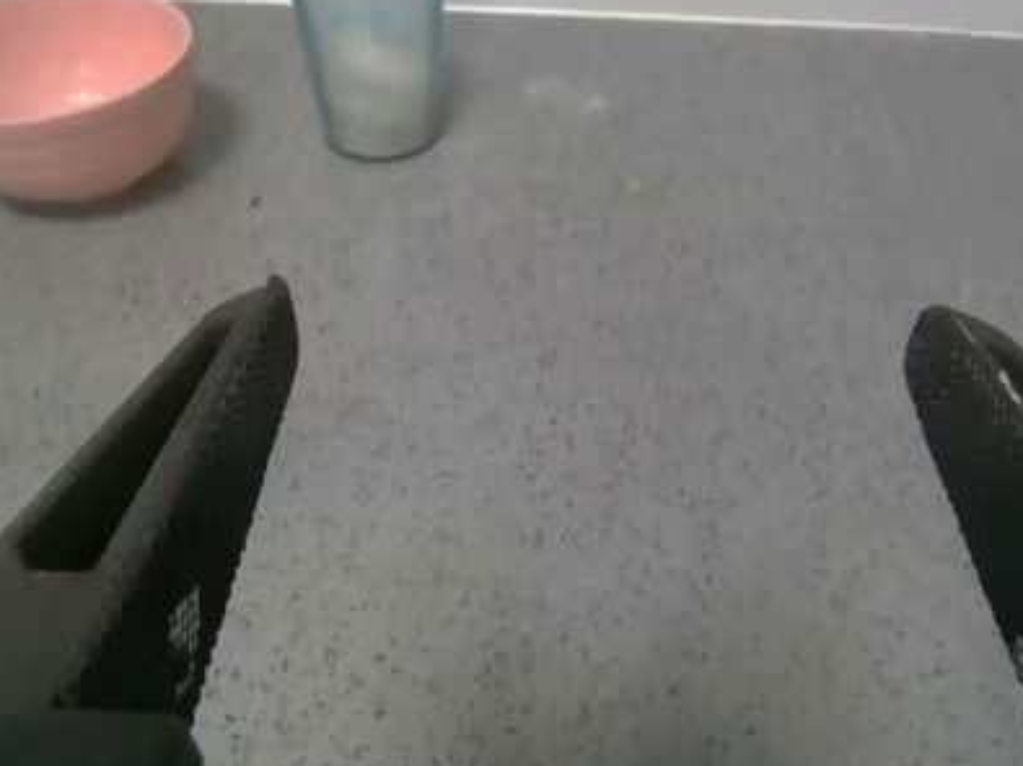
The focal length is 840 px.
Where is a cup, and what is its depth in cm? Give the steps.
Location: (366, 42)
Opposite edges: (300, 42), (443, 39)
Apparent size = sqrt((443 - 300)^2 + (42 - 39)^2) = 143 px
Real size: about 7.6 cm
Distance from the camera = focal length * real size / apparent size = 840 * 7.6 / 143 = 44.6 cm
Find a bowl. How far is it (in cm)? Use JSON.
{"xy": [37, 86], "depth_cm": 47.4}
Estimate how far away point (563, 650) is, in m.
0.286
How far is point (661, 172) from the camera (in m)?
0.493
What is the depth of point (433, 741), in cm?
26.3
